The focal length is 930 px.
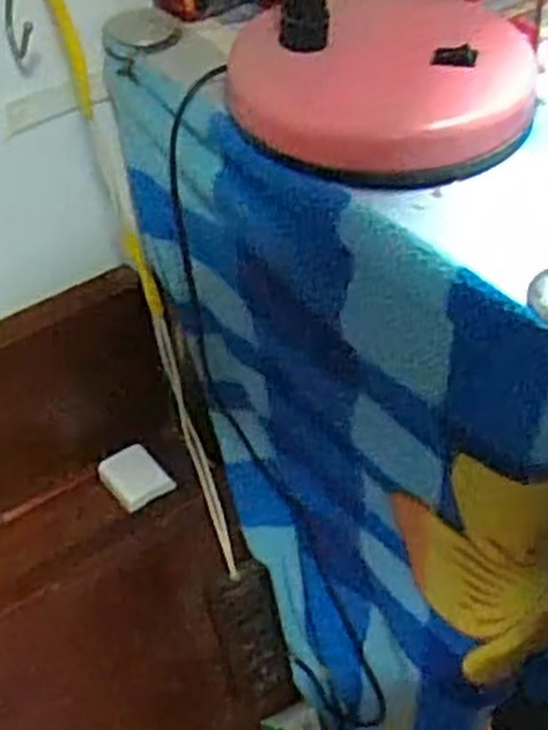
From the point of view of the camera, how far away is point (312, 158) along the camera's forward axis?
434mm

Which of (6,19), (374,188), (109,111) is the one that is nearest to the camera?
(374,188)

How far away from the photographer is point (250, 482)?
2.176ft

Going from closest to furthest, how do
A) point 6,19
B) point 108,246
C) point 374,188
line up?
point 374,188
point 6,19
point 108,246

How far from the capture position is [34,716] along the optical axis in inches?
26.39

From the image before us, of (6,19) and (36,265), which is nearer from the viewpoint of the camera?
(6,19)

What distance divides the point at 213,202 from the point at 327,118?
3.93 inches

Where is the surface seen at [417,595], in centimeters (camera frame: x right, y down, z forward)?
(8.5, 13.6, 53.5)

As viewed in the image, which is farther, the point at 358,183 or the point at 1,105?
the point at 1,105

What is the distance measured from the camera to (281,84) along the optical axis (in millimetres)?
454

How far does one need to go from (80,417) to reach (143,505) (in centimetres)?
7.9

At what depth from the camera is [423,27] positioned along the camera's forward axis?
0.481 meters

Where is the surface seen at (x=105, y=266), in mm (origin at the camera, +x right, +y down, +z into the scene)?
(-114, -66, 646)

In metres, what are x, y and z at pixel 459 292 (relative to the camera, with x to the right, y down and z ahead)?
(0.074, -0.028, 0.372)

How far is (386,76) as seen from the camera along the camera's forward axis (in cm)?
45.5

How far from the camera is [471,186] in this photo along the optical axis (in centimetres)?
43.2

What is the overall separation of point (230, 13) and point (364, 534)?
0.314 metres

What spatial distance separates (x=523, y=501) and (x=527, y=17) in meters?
0.280

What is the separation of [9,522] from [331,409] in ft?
0.969

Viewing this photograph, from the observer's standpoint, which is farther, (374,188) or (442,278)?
(374,188)

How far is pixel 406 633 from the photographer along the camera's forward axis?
1.865ft

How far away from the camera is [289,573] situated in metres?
0.693

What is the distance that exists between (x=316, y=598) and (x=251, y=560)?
57 millimetres
